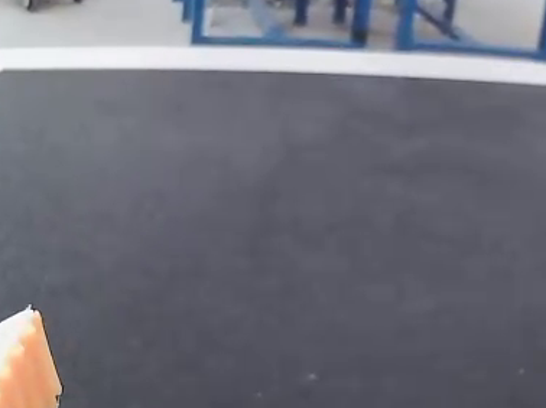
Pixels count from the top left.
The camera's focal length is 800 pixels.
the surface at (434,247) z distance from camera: 60.0 centimetres
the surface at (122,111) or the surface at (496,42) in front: The surface at (122,111)
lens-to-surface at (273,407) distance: 41.9 centimetres
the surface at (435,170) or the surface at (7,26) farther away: The surface at (7,26)
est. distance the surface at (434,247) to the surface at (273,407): 23.1 centimetres
